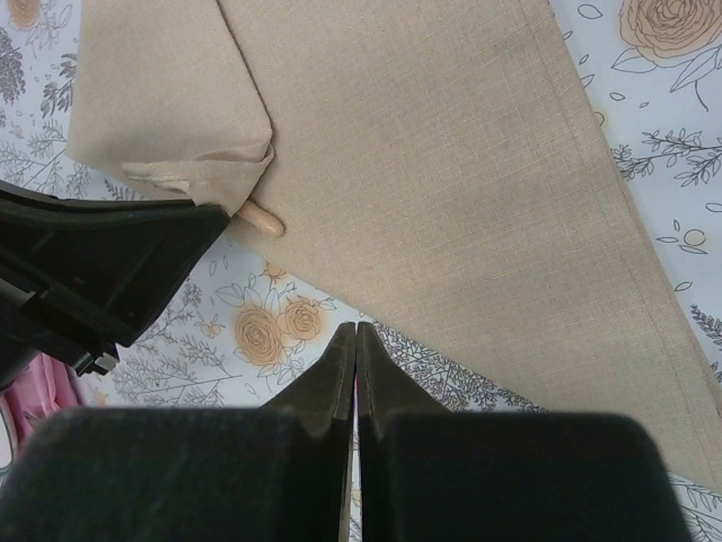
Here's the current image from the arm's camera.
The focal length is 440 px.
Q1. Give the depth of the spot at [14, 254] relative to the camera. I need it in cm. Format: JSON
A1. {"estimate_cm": 18.0}

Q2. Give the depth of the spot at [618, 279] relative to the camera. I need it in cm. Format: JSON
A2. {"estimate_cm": 20.1}

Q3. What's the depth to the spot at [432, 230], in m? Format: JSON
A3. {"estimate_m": 0.233}

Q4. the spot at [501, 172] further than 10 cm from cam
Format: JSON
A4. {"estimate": true}

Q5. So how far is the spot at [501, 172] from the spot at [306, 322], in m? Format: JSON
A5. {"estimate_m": 0.149}

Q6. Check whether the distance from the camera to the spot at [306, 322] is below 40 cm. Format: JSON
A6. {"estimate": true}

